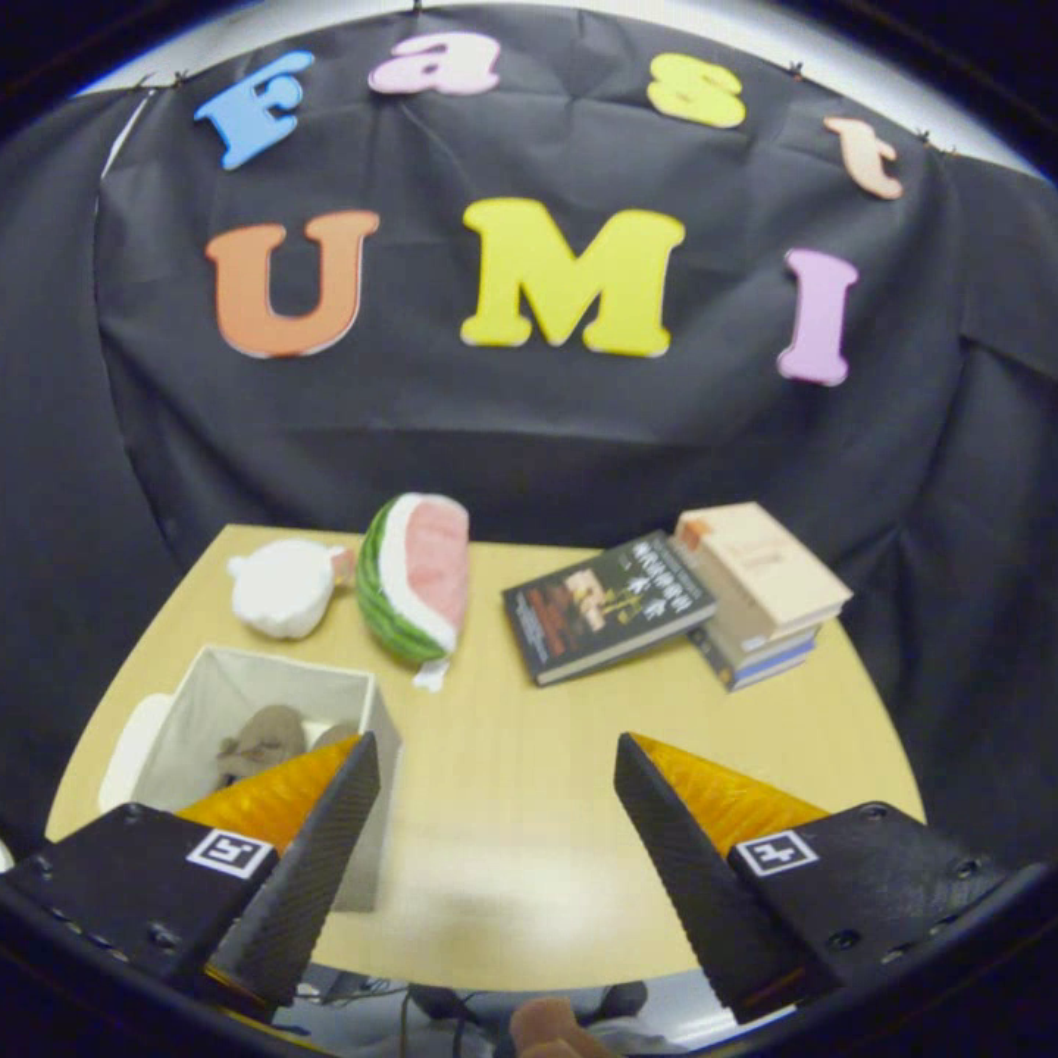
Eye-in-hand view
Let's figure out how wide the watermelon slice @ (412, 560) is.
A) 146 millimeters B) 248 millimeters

A

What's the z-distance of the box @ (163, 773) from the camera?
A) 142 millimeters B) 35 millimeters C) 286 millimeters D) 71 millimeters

C

